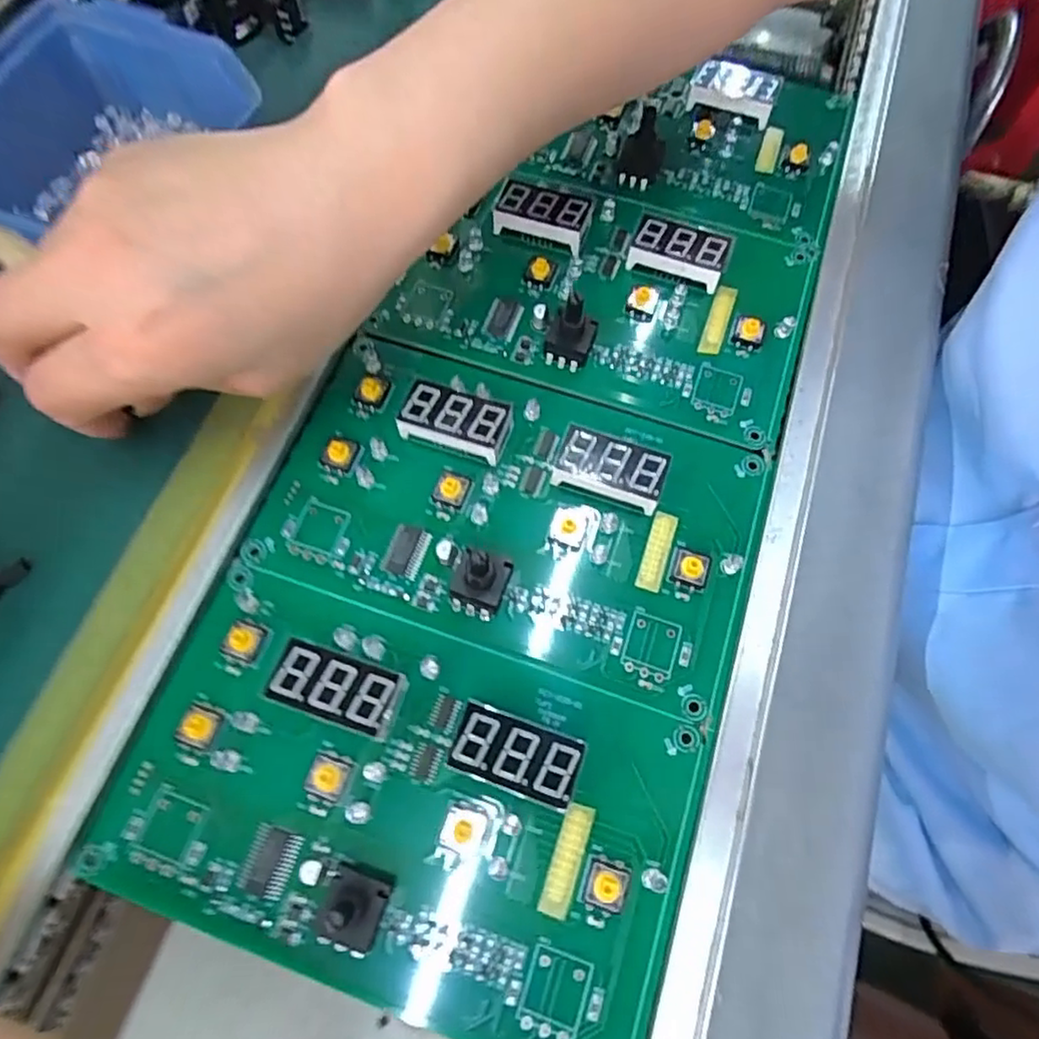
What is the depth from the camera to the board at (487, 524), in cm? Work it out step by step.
Opposite edges: (295, 440), (741, 594)
Actual span across the line of sight ≈ 16.5 cm
Span in pixels = √((741 - 295)² + (594 - 440)²) = 472 px
Focal length ≈ 640 px
Depth = focal length · actual span / span in pixels = 640 · 16.5 / 472 = 22.4 cm
